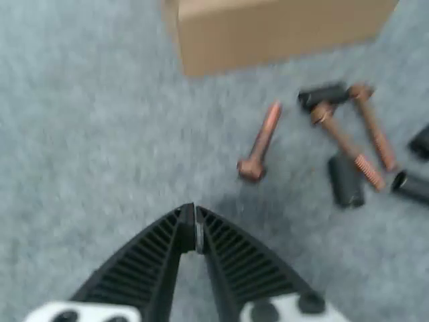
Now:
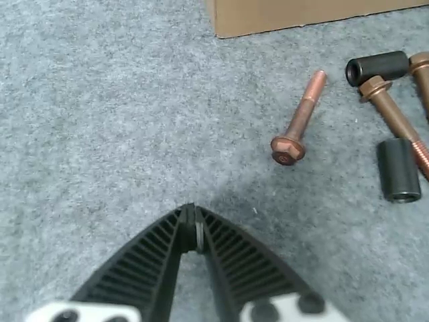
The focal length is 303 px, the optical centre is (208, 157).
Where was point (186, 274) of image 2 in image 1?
hidden
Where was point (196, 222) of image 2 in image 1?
on the gripper
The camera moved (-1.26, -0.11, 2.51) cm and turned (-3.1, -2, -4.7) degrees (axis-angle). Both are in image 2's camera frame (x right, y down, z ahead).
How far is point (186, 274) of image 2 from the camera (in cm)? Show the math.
Same point in image 1: hidden, so can't triangulate
Depth ≈ 13.1 cm
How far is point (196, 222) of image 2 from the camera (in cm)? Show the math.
Same point in image 1: it moves with the camera, so can't triangulate
Depth ≈ 11.3 cm
